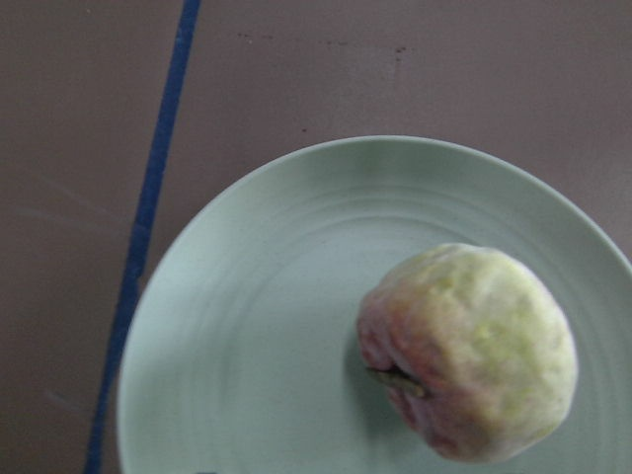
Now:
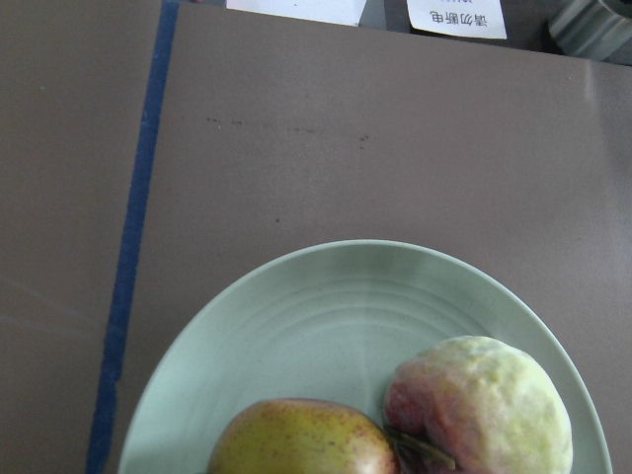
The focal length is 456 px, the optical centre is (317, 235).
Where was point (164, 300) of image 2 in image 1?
[188, 204]
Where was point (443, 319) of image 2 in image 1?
[481, 232]
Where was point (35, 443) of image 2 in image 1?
[61, 330]
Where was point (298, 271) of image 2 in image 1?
[318, 169]
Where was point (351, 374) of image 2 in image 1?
[374, 284]
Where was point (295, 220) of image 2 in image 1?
[323, 131]
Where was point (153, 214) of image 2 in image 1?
[182, 123]
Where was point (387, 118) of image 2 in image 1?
[427, 29]
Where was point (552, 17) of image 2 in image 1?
out of view
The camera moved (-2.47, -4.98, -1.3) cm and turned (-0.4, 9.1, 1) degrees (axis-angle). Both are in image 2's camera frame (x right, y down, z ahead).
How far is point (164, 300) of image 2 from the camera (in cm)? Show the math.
Same point in image 1: (188, 204)
Lens distortion: small
Corrected for the turn = (188, 204) rotated by (0.4, -9.1, -1) degrees = (105, 202)
Disparity in y = 202 − 300 = -98 px
Pixels from centre = 202 − 235 = -33 px
Depth = (focal length × move down − pixels from centre × move ahead) / disparity = (456 × (-4.98) − (-33) × (-1.3)) / (-98) = (-2270.88 − 42.9) / (-98) = -2313.78 / (-98) = 23.6 cm
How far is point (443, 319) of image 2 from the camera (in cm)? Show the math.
Same point in image 1: (481, 232)
Lens distortion: small
Corrected for the turn = (481, 232) rotated by (0.4, -9.1, -1) degrees = (403, 227)
Disparity in y = 227 − 319 = -92 px
Pixels from centre = 227 − 235 = -8 px
Depth = (focal length × move down − pixels from centre × move ahead) / disparity = (456 × (-4.98) − (-8) × (-1.3)) / (-92) = (-2270.88 − 10.4) / (-92) = -2281.28 / (-92) = 24.8 cm
